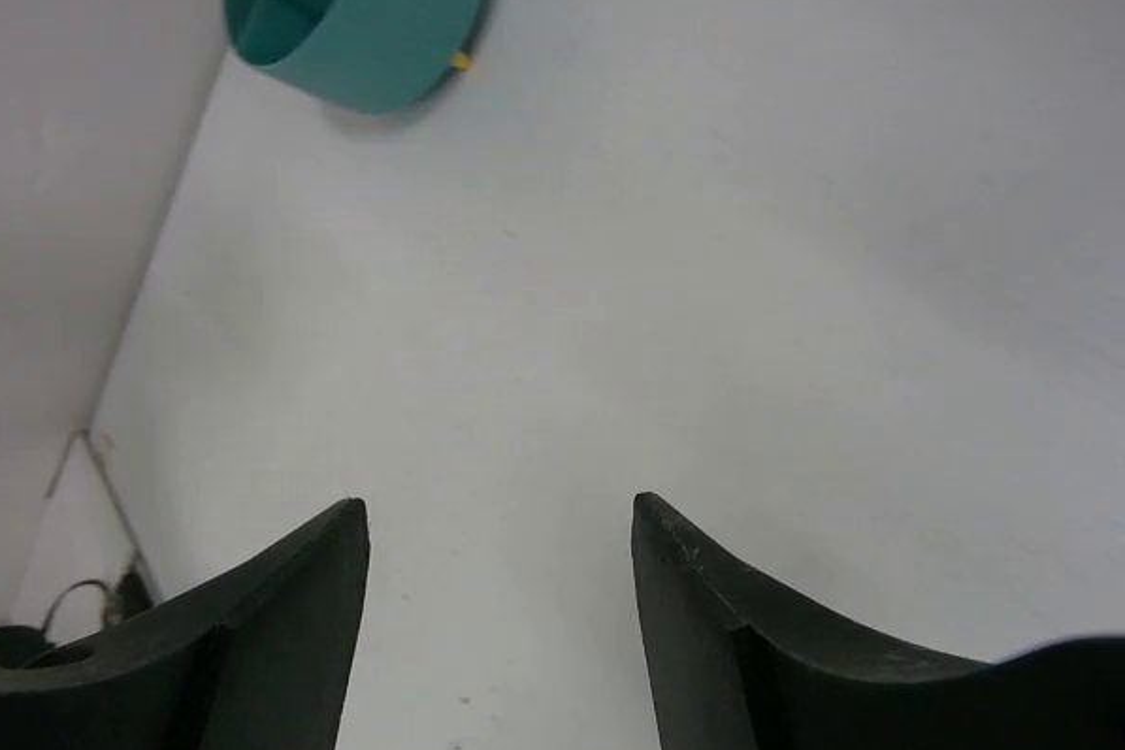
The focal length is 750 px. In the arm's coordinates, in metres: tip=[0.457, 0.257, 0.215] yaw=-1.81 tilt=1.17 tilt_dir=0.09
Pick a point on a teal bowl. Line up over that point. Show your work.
Teal bowl: pixel (360, 32)
Going straight down, the gripper lands at: (802, 529)
Gap right in the image ≈ -0.176 m
Gap up in the image ≈ 0.256 m
Image right, in the arm's axes = (cos(yaw), sin(yaw)) = (cos(-1.81), sin(-1.81)) = (-0.237, -0.972)
Image up, in the arm's axes = (-sin(yaw), cos(yaw)) = (0.972, -0.237)
Move = gap right * image right + gap up * image up = -0.176 * (-0.237, -0.972) + 0.256 * (0.972, -0.237) = (0.291, 0.110) m
Goal = tip + move = (0.457, 0.257) + (0.291, 0.110) = (0.748, 0.367) m
Distance to move = sqrt(0.291^2 + 0.110^2) = 0.311 m
Lined up before the move (within 0.02 m)? 0.311 >= 0.02, so no
